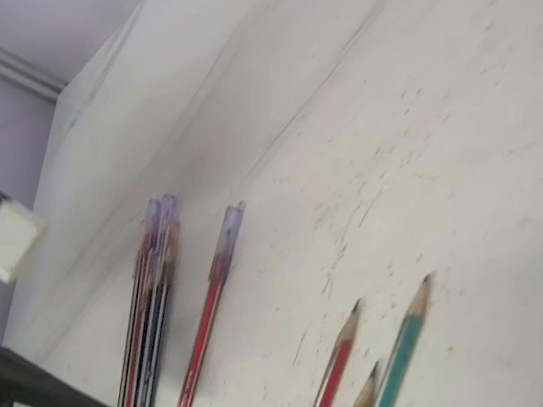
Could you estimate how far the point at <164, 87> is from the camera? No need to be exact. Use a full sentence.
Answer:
The point at <164, 87> sits 0.50 metres from the camera.
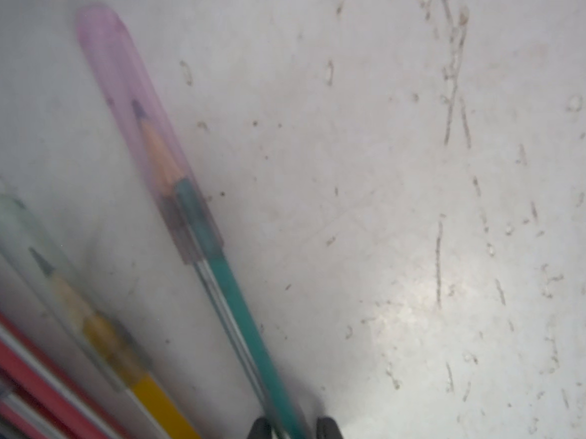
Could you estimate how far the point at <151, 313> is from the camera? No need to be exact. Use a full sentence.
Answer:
The point at <151, 313> sits 0.08 metres from the camera.
